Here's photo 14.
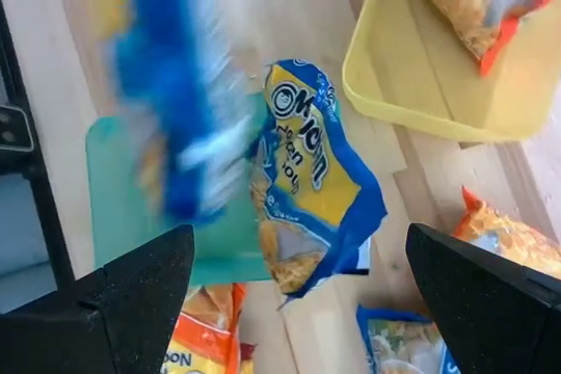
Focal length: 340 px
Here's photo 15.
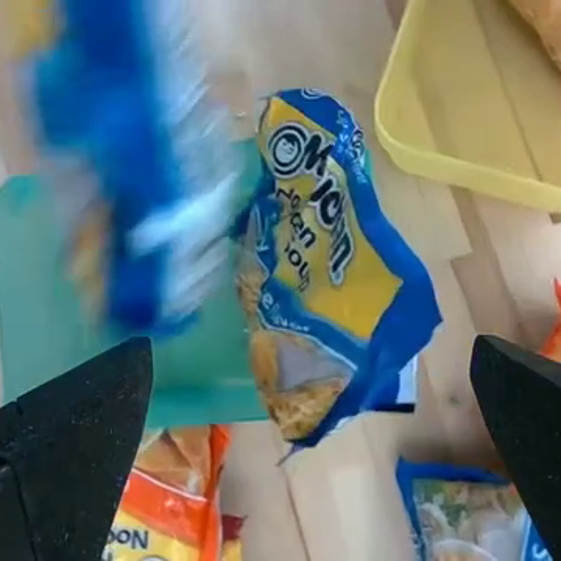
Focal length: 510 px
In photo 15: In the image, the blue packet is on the right.
